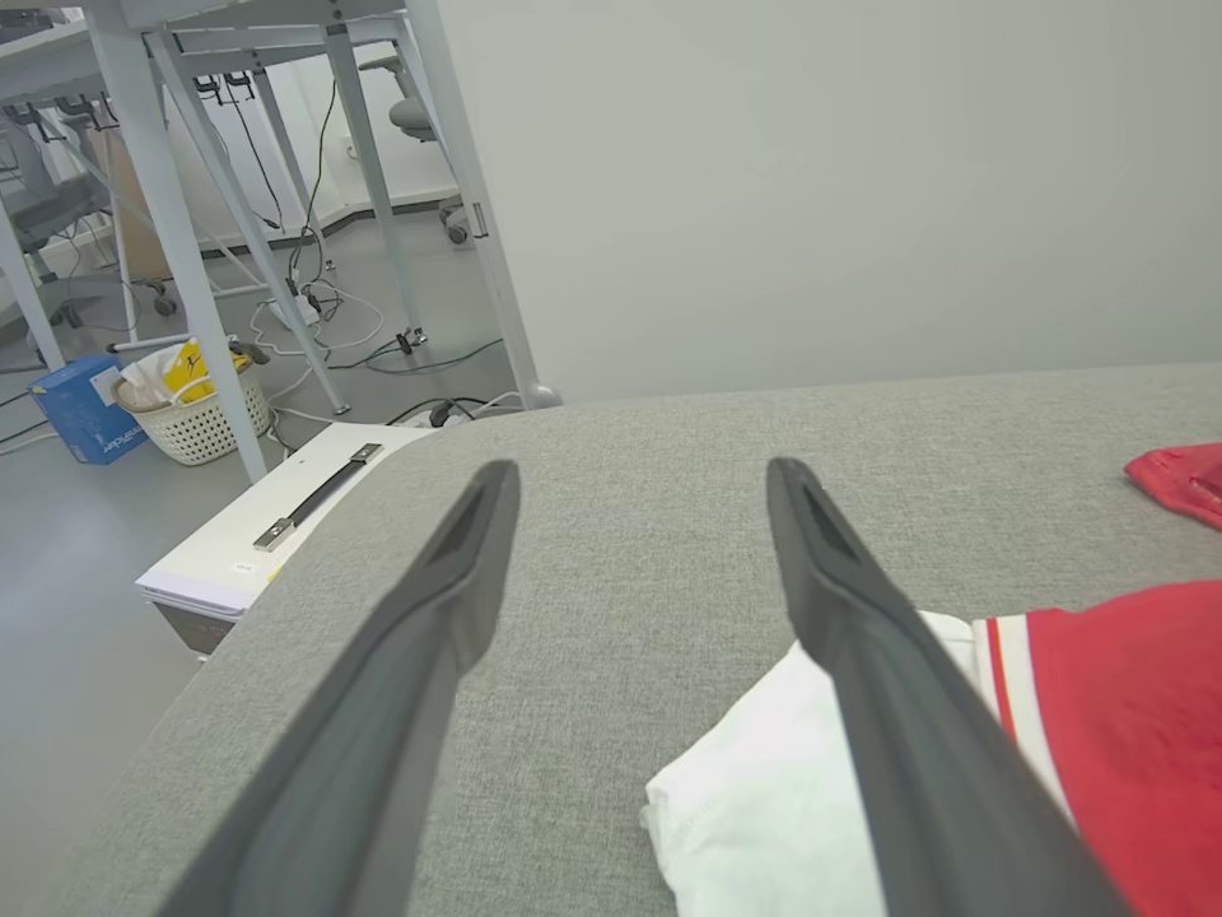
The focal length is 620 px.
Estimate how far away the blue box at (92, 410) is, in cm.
125.8
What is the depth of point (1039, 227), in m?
0.527
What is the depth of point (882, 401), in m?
0.378
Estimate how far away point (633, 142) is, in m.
0.556
